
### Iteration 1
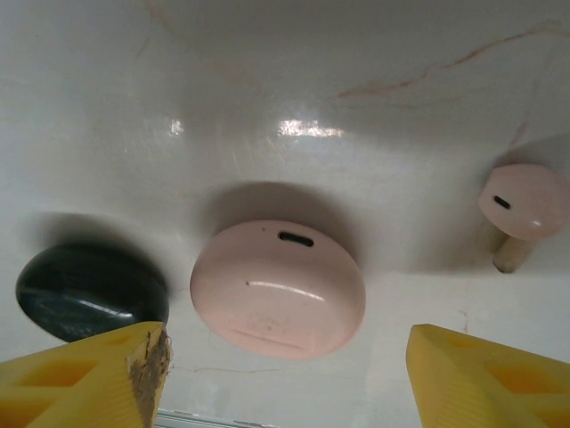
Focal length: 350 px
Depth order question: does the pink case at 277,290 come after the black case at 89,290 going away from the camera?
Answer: No

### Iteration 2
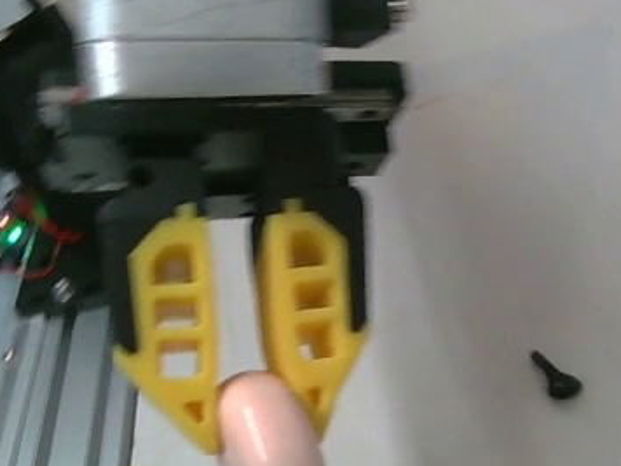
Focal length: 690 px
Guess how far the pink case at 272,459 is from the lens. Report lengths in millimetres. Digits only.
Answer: 160

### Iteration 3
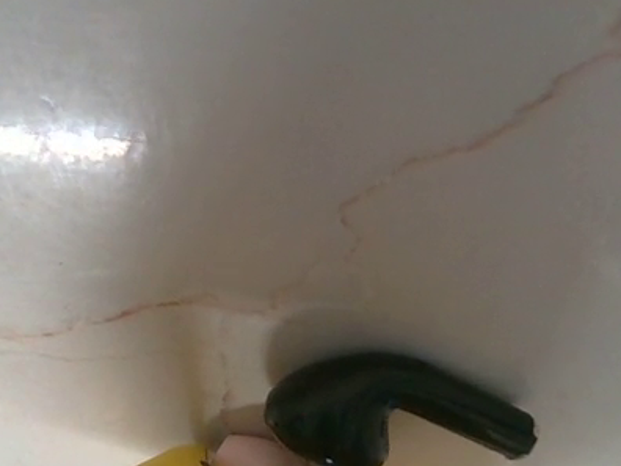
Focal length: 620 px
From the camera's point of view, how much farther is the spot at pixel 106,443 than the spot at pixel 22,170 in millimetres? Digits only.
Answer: 30
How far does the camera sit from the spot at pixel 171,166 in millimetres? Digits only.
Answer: 61
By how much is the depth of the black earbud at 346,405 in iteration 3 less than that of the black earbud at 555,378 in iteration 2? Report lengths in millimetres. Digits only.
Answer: 249
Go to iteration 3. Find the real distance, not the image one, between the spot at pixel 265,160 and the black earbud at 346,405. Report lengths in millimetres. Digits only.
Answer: 30

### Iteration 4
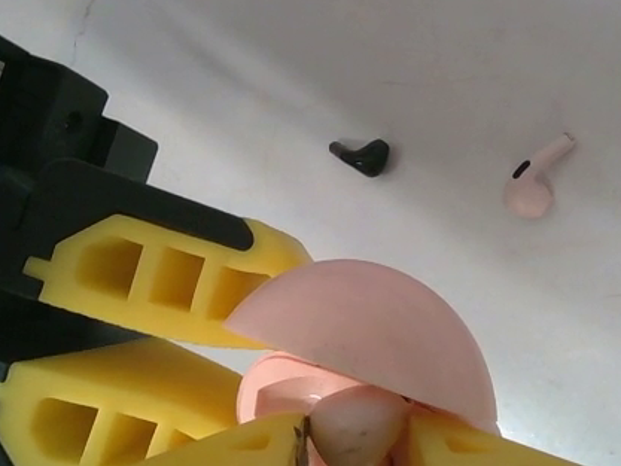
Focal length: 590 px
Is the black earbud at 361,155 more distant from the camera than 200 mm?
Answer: Yes
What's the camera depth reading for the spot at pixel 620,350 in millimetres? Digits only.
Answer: 186
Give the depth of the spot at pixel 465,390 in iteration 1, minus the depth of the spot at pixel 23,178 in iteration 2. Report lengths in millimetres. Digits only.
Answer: -387
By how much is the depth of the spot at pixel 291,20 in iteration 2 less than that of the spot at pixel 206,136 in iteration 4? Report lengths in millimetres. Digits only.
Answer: 202
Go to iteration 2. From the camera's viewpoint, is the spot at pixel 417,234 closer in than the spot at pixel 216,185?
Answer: No
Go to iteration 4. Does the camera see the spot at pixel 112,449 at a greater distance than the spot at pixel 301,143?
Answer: No
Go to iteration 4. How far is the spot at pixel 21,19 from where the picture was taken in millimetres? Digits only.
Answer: 476
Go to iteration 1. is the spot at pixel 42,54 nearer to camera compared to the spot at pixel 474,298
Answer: Yes
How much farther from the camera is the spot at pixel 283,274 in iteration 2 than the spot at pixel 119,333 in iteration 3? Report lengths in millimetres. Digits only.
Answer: 102
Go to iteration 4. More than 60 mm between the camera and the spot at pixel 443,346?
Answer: Yes
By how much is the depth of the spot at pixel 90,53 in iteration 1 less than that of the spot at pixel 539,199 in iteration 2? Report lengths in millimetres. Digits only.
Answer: 357
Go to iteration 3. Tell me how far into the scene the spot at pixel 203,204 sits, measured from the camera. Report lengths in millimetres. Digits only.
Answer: 64
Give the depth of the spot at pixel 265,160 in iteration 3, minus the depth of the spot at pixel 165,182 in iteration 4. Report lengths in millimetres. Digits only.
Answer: -285
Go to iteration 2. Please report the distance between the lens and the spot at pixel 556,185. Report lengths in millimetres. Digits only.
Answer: 435
